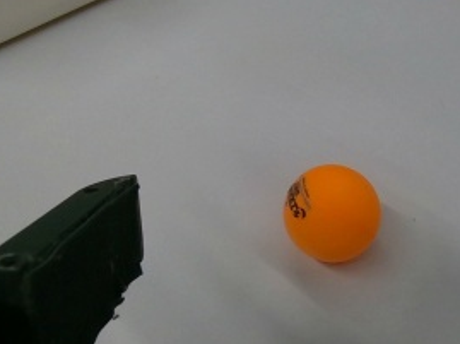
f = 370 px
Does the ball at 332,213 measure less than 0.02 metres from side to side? no
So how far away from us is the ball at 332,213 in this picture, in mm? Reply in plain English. The depth of the ball at 332,213 is 137 millimetres.
